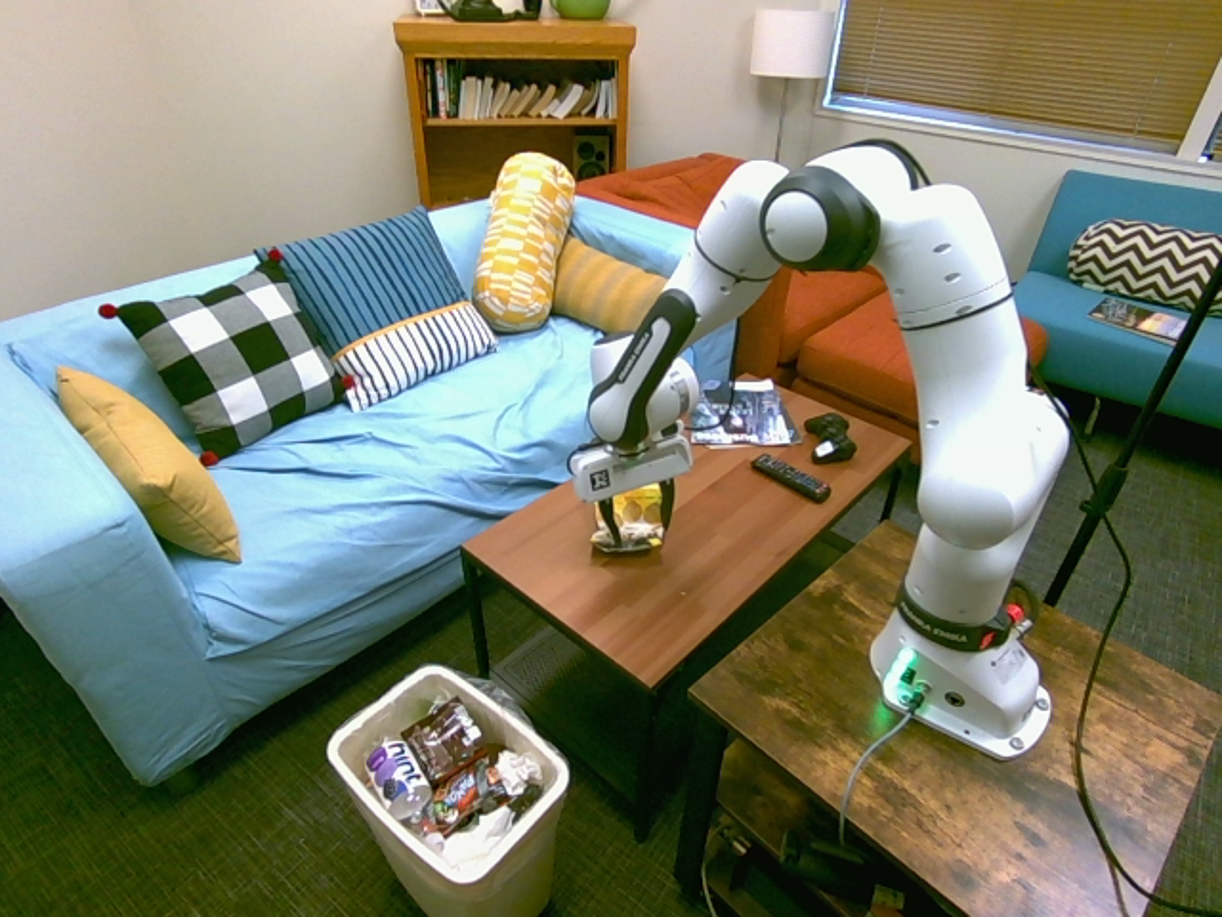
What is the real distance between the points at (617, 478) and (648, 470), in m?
0.053
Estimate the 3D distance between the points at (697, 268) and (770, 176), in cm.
13.3
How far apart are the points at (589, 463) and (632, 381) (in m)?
0.229
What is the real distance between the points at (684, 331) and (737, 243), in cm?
12.1
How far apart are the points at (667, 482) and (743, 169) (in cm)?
54.6
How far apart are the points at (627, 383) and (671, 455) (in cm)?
26.5
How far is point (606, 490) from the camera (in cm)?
120.3
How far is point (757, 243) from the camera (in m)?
0.856
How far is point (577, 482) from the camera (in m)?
1.187
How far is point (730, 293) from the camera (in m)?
0.904
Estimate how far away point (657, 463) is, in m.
1.223
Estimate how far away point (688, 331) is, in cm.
92.3
